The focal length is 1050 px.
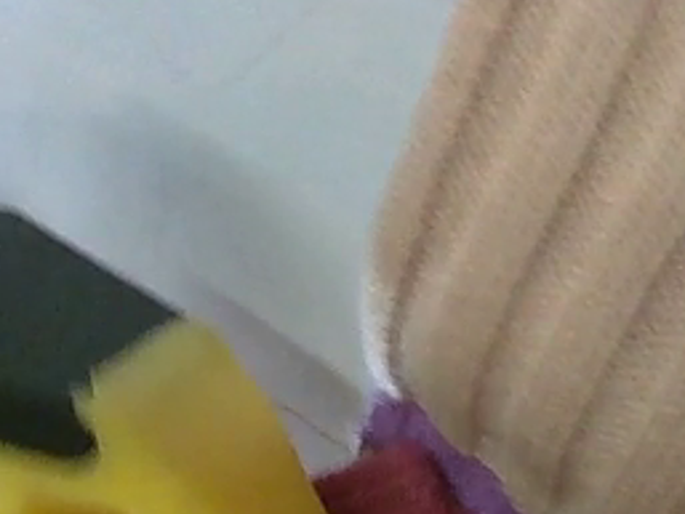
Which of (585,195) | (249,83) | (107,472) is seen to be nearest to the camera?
(107,472)

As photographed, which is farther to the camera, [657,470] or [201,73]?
[201,73]

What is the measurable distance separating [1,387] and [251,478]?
2.8cm

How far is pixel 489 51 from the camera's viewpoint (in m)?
0.117

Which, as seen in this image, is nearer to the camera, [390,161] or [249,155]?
[390,161]

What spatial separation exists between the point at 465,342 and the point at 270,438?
27 millimetres

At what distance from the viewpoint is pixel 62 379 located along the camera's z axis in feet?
0.291

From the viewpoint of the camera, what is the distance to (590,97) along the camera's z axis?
10.8 cm

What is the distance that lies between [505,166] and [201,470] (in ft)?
0.158

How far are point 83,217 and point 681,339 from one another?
13.7 cm

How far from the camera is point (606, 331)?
0.357 feet

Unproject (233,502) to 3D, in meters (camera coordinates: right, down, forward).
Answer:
(-0.010, 0.023, 0.097)

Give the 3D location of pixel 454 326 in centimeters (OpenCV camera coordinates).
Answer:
(1.3, 0.8, 12.5)

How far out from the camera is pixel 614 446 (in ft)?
0.358

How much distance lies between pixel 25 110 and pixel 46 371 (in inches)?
5.73

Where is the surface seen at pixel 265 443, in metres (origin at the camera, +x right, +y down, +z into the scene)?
(-0.008, 0.020, 0.110)

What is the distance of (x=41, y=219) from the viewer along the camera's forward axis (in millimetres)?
226

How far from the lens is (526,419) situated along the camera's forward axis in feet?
0.388

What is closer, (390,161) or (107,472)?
(107,472)

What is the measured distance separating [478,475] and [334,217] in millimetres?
43

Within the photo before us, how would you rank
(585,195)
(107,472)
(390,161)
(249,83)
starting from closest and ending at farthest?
(107,472)
(585,195)
(390,161)
(249,83)

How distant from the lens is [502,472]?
0.123m

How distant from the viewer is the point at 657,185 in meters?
0.103
